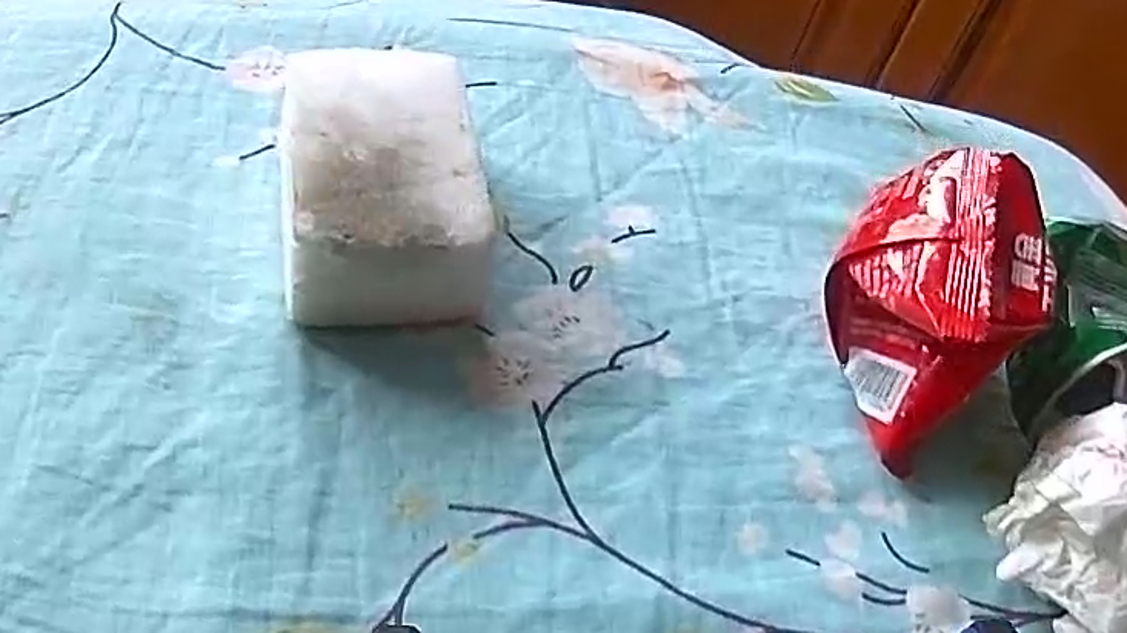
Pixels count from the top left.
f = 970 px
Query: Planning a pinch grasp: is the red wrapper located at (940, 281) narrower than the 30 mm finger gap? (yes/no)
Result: No.
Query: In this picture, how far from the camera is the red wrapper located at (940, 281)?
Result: It's roughly 229 mm from the lens.
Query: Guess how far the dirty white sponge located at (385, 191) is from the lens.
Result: I'd estimate 220 mm.
